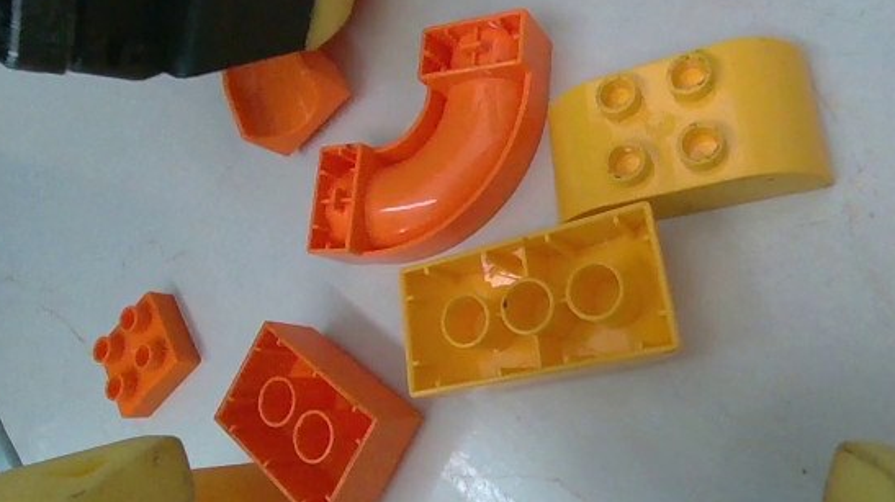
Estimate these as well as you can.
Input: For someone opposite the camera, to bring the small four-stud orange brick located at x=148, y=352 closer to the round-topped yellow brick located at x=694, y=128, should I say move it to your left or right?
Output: left
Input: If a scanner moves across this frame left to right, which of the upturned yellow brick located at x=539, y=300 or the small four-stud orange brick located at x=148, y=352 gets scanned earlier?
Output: the small four-stud orange brick
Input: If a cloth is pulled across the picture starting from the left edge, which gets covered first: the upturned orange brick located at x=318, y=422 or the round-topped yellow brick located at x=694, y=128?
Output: the upturned orange brick
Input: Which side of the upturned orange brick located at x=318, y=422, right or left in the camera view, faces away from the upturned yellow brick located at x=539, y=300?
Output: left
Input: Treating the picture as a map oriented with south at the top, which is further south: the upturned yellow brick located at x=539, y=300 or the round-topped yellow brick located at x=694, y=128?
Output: the round-topped yellow brick
